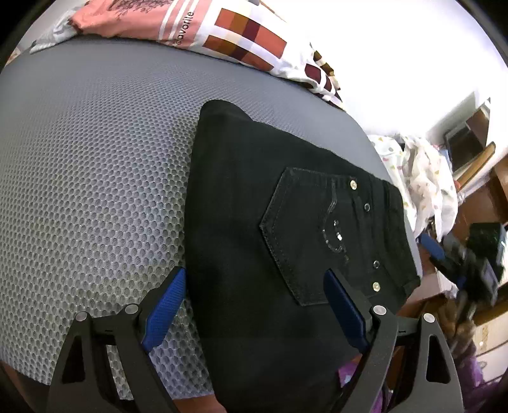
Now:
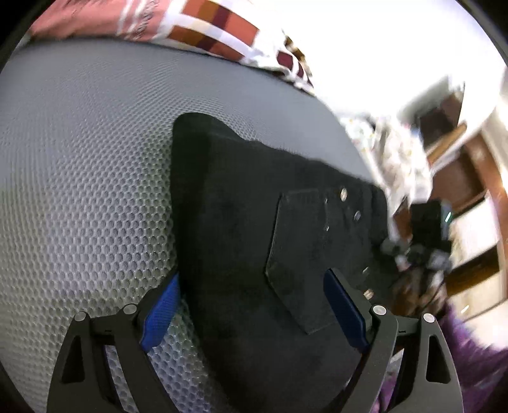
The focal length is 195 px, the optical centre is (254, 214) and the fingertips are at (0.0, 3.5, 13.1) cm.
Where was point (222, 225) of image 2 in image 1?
[225, 190]
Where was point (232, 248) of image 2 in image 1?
[231, 210]
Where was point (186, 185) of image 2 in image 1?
[202, 156]
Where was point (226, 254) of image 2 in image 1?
[223, 214]
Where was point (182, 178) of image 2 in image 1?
[199, 151]
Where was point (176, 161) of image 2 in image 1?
[196, 141]
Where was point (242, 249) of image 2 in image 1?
[240, 209]
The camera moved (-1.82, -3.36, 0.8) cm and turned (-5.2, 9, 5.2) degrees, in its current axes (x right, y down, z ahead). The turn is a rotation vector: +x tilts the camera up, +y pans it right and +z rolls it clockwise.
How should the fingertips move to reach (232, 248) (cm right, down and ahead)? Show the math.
Same point in image 1: (231, 210)
Lens distortion: small
Without the rotation = (231, 210) rotated by (5.2, -9, -5.2) degrees = (198, 195)
Disparity in y = 195 - 248 = -53 px
Pixels from centre = 195 - 214 = -19 px
Depth = (focal length * move down - pixels from centre * move ahead) / disparity = (195 * (-3.36) - (-19) * 0.8) / (-53) = (-655.2 - (-15.2)) / (-53) = -640 / (-53) = 12.1 cm
Right of the camera = (x - centre x) * depth / focal length = (232 - 254) * 12.1 / 195 = -1.4 cm
Down from the camera = (y - centre y) * depth / focal length = (248 - 214) * 12.1 / 195 = 2.1 cm
From the fingertips = (right, down, depth) - fingertips = (-1.4, 2.1, 12.1) - (0.0, 3.5, 13.1) = (-1.4, -1.4, -1.0) cm
If I closed now, would that point be between the fingertips? maybe
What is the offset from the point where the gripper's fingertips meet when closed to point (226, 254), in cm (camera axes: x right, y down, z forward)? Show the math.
Same point in image 1: (223, 214)
Lens distortion: small
Without the rotation = (223, 214) rotated by (5.2, -9, -5.2) degrees = (190, 200)
Disparity in y = 200 - 254 = -54 px
Pixels from centre = 200 - 214 = -14 px
Depth = (focal length * move down - pixels from centre * move ahead) / disparity = (195 * (-3.36) - (-14) * 0.8) / (-54) = (-655.2 - (-11.2)) / (-54) = -644 / (-54) = 11.9 cm
Right of the camera = (x - centre x) * depth / focal length = (226 - 254) * 11.9 / 195 = -1.7 cm
Down from the camera = (y - centre y) * depth / focal length = (254 - 214) * 11.9 / 195 = 2.4 cm
From the fingertips = (right, down, depth) - fingertips = (-1.7, 2.4, 11.9) - (0.0, 3.5, 13.1) = (-1.7, -1.1, -1.2) cm
If I closed now, would that point be between the fingertips? maybe
